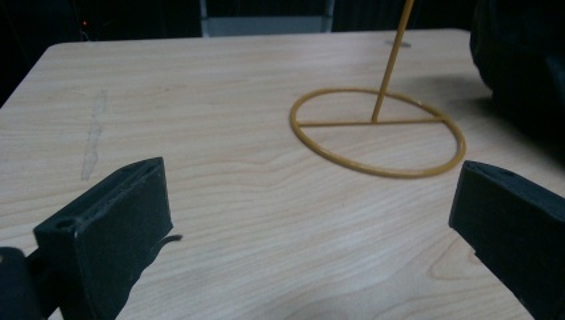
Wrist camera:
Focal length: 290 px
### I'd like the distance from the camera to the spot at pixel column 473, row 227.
8cm

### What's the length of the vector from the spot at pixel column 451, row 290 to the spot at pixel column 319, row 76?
29cm

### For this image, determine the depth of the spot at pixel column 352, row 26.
226cm

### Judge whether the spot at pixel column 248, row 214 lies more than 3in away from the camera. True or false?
True

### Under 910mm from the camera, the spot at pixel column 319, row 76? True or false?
True

